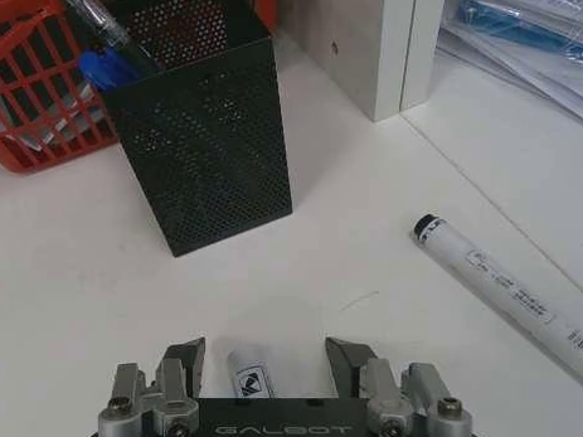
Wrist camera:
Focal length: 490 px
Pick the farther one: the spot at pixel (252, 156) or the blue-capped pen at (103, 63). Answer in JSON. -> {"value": "spot at pixel (252, 156)"}
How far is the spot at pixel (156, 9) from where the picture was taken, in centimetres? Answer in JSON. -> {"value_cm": 22.0}
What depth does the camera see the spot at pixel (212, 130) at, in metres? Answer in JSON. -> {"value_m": 0.198}
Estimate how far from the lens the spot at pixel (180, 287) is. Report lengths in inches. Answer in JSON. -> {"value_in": 9.3}
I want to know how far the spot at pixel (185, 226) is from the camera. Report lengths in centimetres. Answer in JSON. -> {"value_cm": 23.3}
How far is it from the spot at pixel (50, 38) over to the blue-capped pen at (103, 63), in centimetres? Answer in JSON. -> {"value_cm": 9.4}
